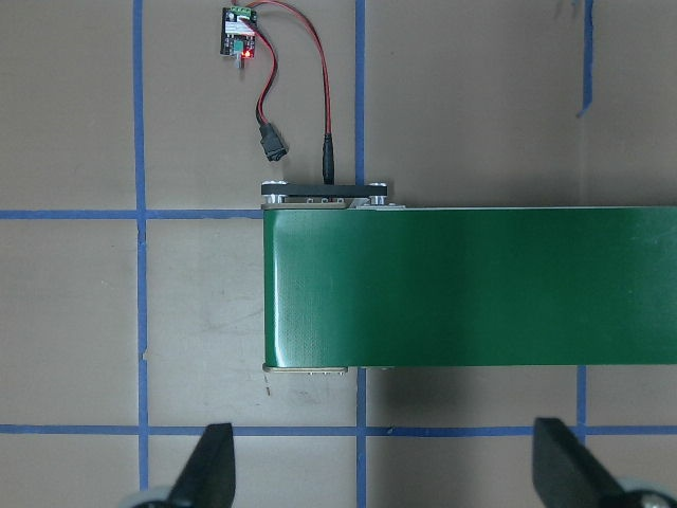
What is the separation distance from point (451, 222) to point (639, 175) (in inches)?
9.23

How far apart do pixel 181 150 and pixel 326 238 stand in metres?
0.199

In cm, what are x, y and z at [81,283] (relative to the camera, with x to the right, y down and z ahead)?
(-28.4, 3.0, 53.6)

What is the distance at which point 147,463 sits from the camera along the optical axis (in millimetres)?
542

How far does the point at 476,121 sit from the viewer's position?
0.526 metres

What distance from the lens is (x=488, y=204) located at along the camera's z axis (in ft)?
1.733

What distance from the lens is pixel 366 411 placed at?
0.536m

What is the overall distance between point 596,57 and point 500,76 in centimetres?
10.3

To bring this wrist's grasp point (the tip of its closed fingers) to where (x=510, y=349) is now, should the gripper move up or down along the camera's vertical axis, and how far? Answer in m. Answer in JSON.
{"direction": "down", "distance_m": 0.031}

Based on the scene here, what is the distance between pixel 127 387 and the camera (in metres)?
0.539

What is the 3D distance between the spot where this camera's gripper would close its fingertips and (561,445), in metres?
0.056

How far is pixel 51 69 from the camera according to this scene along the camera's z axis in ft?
1.736

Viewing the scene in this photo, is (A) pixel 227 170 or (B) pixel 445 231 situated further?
(A) pixel 227 170

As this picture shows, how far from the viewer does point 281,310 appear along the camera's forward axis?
1.514ft

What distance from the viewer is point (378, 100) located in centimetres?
52.6

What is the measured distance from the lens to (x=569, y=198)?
0.527 m

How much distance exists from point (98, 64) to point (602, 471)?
1.919 feet

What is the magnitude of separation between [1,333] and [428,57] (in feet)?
1.821

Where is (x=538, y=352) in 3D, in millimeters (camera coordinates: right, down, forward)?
(185, 91, 460)

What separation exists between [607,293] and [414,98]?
0.900ft

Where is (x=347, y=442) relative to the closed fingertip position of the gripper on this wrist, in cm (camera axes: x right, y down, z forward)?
(-0.6, 14.7, 37.7)

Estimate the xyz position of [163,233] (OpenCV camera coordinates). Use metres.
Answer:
(-0.194, -0.024, 0.534)

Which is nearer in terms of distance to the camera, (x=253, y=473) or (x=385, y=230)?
(x=385, y=230)

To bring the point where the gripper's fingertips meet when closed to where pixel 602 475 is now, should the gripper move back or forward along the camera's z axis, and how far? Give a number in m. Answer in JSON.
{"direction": "back", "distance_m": 0.048}

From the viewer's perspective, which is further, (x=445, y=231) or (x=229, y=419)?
(x=229, y=419)
